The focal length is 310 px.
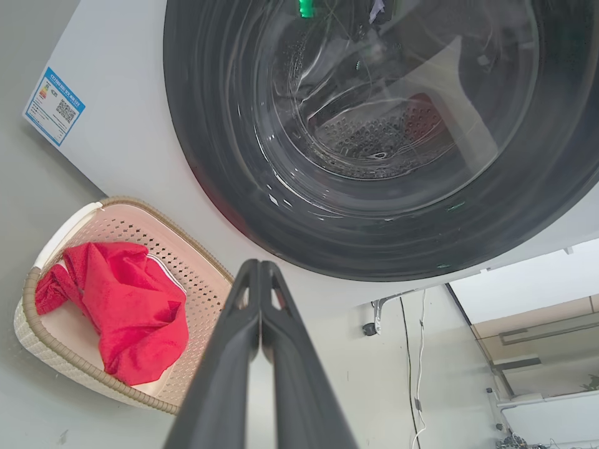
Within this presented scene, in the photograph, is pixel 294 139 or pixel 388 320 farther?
pixel 388 320

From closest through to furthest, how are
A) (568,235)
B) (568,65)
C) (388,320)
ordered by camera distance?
(568,65) < (568,235) < (388,320)

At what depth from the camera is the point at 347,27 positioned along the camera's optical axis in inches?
13.15

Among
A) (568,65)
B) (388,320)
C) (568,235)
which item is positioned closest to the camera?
(568,65)

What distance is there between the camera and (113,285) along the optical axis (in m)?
0.326

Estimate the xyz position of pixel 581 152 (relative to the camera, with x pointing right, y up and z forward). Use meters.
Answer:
(0.255, 0.066, 0.295)

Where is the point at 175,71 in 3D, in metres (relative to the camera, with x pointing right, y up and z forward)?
(-0.132, 0.163, 0.307)

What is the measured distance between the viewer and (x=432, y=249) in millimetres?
384

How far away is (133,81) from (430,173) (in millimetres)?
384

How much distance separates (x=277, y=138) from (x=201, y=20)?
16.4 centimetres

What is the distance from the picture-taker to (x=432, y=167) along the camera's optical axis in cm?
39.2

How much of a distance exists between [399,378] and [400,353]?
15.3 cm

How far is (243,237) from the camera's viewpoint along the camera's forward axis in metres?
0.471

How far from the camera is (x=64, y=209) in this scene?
436 mm

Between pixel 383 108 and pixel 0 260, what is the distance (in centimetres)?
51.8

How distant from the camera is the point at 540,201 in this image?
0.327 metres

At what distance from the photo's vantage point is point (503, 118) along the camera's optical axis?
0.335 metres

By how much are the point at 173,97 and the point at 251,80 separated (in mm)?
93

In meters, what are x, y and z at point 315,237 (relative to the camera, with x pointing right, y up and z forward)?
(0.020, -0.019, 0.403)

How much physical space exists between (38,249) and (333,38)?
47.2 cm

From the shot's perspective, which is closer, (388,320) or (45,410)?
(45,410)

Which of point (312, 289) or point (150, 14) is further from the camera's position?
point (312, 289)

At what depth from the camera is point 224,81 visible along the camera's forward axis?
32.2 centimetres
